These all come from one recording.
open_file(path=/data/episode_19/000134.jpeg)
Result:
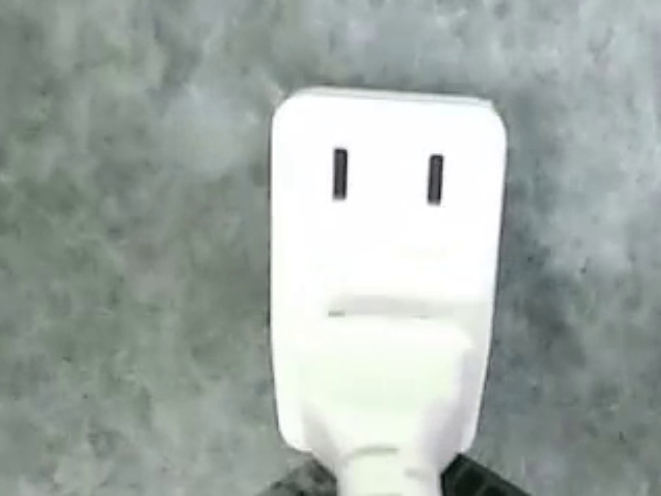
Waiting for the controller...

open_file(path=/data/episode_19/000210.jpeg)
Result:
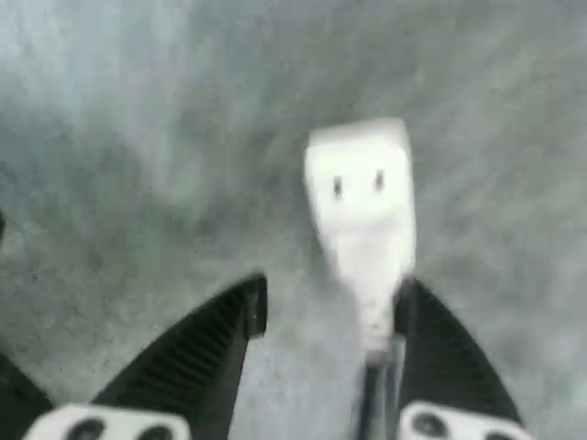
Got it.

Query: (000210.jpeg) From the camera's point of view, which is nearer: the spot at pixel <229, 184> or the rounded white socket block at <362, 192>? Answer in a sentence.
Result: Checking the spot at pixel <229, 184> against the rounded white socket block at <362, 192>, the one with less depth is the rounded white socket block at <362, 192>.
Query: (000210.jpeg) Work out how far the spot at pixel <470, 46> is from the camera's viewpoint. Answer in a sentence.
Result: The range from the camera to the spot at pixel <470, 46> is 12.6 cm.
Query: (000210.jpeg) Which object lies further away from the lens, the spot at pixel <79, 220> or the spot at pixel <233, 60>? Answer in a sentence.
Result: For the spot at pixel <79, 220> versus the spot at pixel <233, 60>, the deeper object is the spot at pixel <79, 220>.
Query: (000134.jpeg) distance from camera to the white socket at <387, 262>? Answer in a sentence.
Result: The distance between the lens and the white socket at <387, 262> is 12.0 cm.
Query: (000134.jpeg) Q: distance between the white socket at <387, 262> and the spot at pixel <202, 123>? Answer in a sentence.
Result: The spot at pixel <202, 123> lies at a distance from the white socket at <387, 262> of about 3.8 cm.
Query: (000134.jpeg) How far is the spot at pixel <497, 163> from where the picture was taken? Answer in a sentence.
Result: Measured from the camera, the spot at pixel <497, 163> is 11.8 cm away.
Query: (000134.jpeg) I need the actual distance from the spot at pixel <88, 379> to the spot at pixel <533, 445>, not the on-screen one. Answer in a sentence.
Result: The distance from the spot at pixel <88, 379> to the spot at pixel <533, 445> is 6.9 cm.
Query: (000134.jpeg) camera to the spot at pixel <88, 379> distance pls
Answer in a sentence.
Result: In camera coordinates, the spot at pixel <88, 379> has a depth of 14.8 cm.
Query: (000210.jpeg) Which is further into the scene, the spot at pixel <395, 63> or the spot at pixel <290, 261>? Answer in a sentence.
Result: For the spot at pixel <395, 63> versus the spot at pixel <290, 261>, the deeper object is the spot at pixel <290, 261>.
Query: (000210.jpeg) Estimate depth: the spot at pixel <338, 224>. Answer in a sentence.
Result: The camera is separated from the spot at pixel <338, 224> by 12.8 cm.
